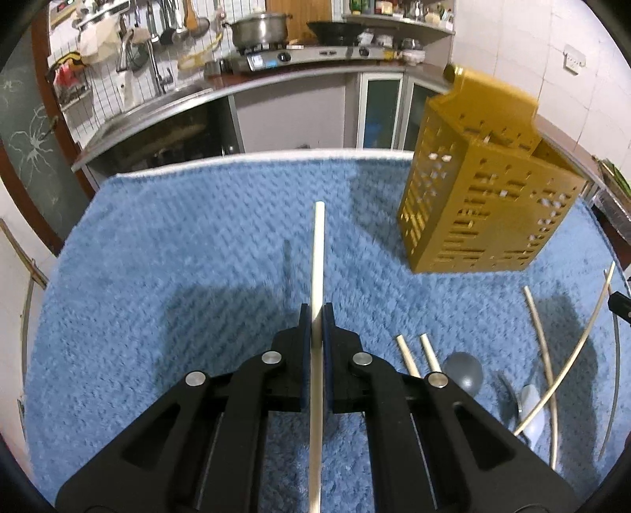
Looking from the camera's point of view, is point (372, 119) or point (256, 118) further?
point (372, 119)

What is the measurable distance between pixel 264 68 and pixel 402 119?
0.804 m

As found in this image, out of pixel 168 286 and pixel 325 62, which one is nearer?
pixel 168 286

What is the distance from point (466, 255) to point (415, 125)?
123.1 centimetres

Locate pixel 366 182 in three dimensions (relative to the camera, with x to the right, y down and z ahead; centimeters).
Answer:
(6.0, -8.2, 27.6)

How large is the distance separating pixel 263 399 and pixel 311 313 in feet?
0.207

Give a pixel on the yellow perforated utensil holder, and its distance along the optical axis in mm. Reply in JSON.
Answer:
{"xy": [481, 197], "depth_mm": 130}

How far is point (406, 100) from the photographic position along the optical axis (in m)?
1.037

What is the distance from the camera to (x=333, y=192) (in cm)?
26.4

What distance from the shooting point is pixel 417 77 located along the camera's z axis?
0.890 meters

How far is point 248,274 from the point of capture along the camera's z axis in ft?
0.661

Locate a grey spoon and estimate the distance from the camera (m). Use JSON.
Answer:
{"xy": [465, 373], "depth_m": 0.139}

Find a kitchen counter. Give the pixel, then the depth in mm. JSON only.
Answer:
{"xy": [263, 75], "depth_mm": 702}

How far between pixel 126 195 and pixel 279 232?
267 millimetres

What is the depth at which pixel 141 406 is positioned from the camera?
125 mm

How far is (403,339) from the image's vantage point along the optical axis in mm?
160

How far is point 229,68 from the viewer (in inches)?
32.98

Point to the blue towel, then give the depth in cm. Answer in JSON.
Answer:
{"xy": [178, 257], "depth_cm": 21.3}

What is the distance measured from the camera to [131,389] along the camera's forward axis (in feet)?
0.430

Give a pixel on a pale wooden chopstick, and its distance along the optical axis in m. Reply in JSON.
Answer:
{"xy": [318, 257], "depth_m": 0.139}

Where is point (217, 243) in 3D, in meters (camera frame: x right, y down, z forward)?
(-0.094, -0.008, 0.222)
